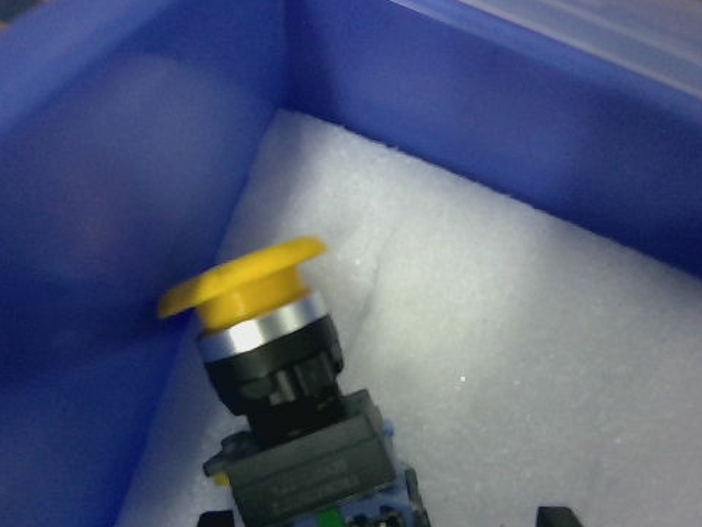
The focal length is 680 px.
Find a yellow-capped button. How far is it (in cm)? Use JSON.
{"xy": [257, 283], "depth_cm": 15.2}
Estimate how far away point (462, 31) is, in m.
0.140
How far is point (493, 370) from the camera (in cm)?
19.2
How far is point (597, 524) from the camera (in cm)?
19.2
